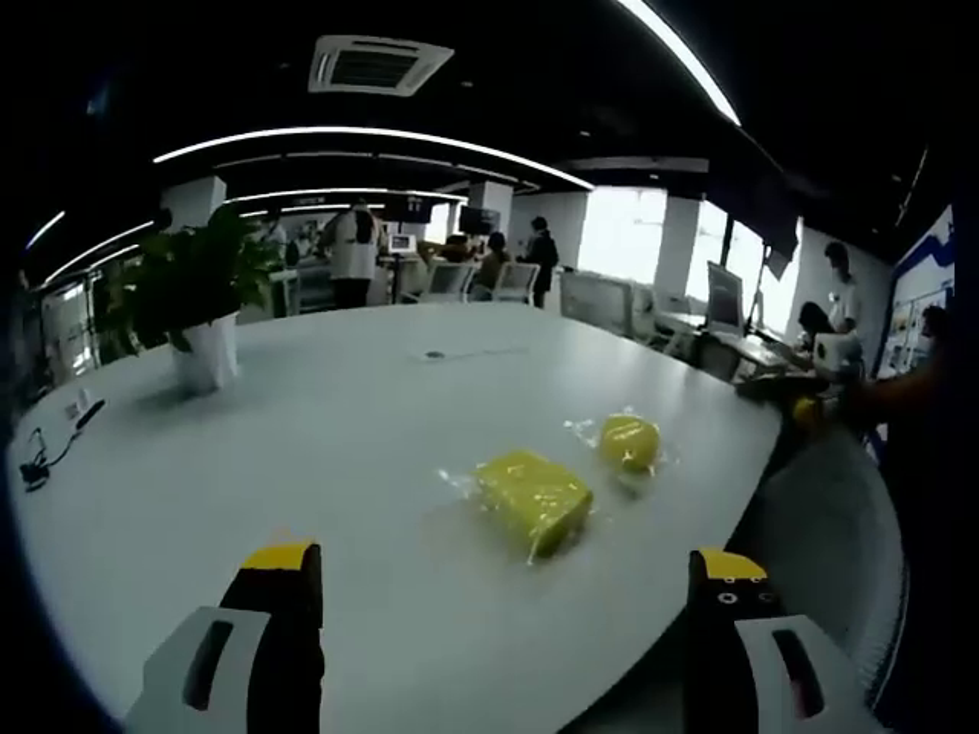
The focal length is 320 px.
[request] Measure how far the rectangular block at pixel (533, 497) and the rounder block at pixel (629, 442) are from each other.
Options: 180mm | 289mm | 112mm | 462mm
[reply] 180mm
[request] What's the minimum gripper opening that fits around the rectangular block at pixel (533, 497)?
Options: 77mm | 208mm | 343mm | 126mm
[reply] 77mm
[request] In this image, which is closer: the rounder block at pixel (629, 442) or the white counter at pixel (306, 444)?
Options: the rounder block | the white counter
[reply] the white counter
